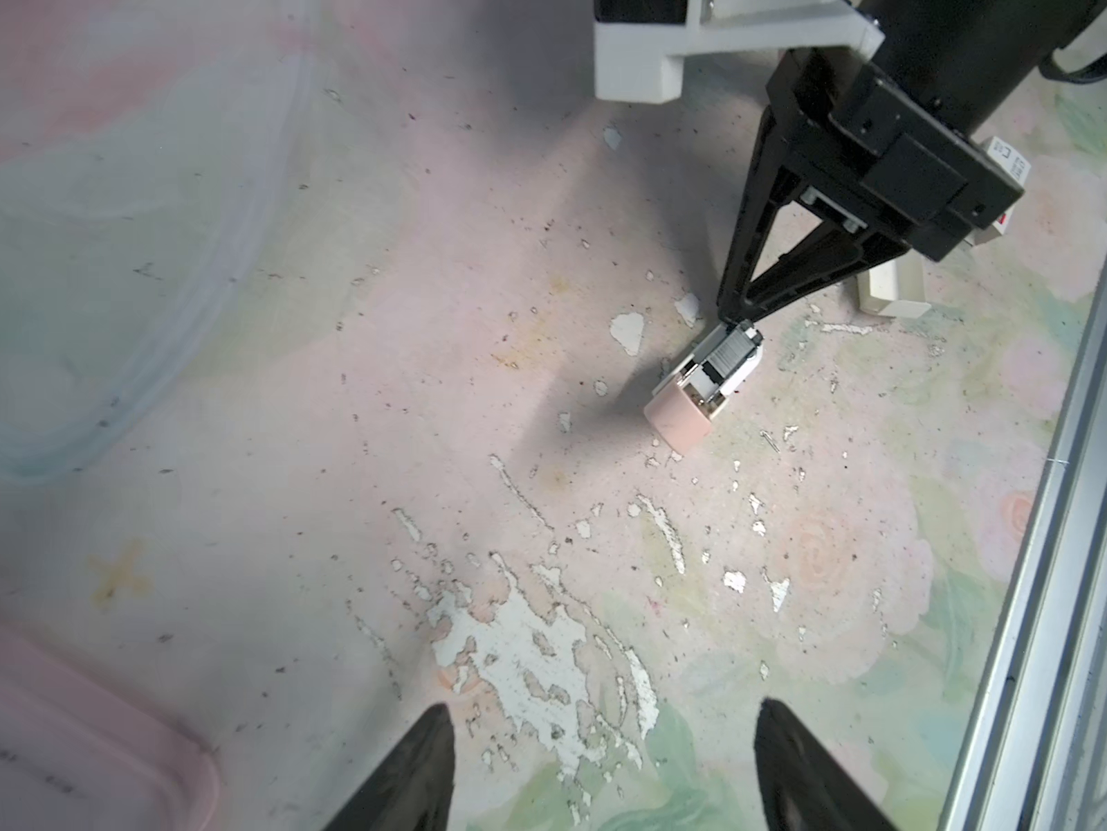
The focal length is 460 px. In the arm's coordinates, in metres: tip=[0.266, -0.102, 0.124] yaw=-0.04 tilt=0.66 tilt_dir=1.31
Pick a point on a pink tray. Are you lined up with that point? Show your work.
Pink tray: pixel (68, 760)
Spot straight below the gripper: (552, 624)
Gap right in the image ~ -0.157 m
Gap up in the image ~ -0.030 m
Image right, in the arm's axes = (cos(yaw), sin(yaw)) = (cos(-0.04), sin(-0.04)) = (0.999, -0.040)
Image up, in the arm's axes = (-sin(yaw), cos(yaw)) = (0.040, 0.999)
Move = gap right * image right + gap up * image up = -0.157 * (0.999, -0.040) + (-0.030) * (0.040, 0.999) = (-0.158, -0.024) m
Goal = tip + move = (0.266, -0.102) + (-0.158, -0.024) = (0.108, -0.126) m
Distance to move = sqrt((-0.158)**2 + (-0.024)**2) = 0.160 m
Lined up (within 0.02 m)? 0.160 >= 0.02, so no
